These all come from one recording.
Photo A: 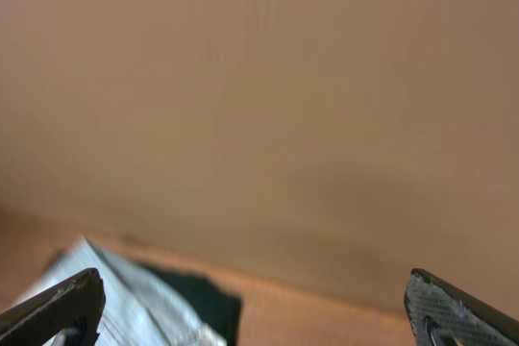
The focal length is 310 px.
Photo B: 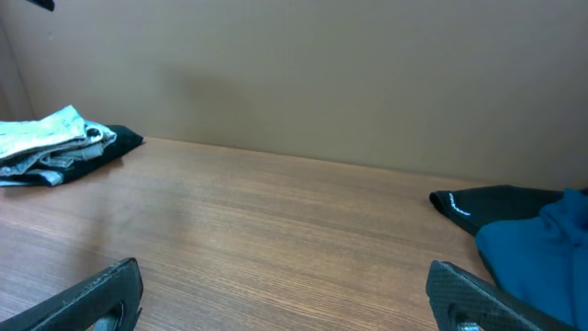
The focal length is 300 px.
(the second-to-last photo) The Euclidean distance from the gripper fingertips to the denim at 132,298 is 335 mm.
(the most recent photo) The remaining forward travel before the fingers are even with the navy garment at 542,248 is 215 mm.
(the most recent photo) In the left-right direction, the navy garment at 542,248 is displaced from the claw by 305 mm right.
